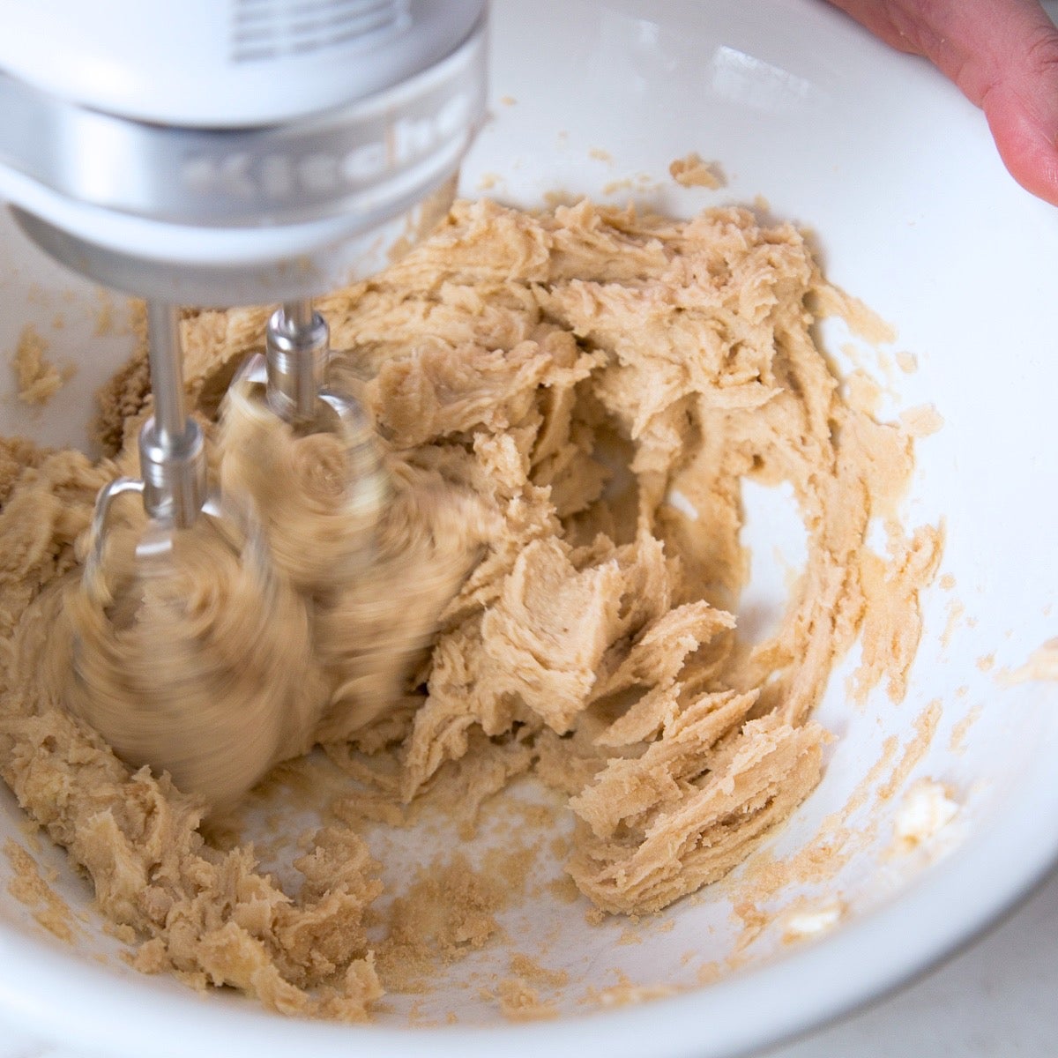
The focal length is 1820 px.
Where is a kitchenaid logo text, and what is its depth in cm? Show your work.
Location: (327, 159)
Endpoints: (189, 189), (466, 127)
Size in the image = sqrt((466 - 189)^2 + (189 - 127)^2) = 284 px
Real size ≈ 4.8 cm
Depth = focal length * real size / size in the image = 1820 * 4.8 / 284 = 30.8 cm
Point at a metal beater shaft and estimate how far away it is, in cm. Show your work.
Location: (169, 430)
Endpoints: (160, 303), (178, 528)
Size in the image = sqrt((178 - 160)^2 + (528 - 303)^2) = 226 px
Real size ≈ 5.2 cm
Depth = focal length * real size / size in the image = 1820 * 5.2 / 226 = 41.9 cm
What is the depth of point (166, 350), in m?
0.391
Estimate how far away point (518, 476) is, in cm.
54.9
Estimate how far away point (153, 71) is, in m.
0.296
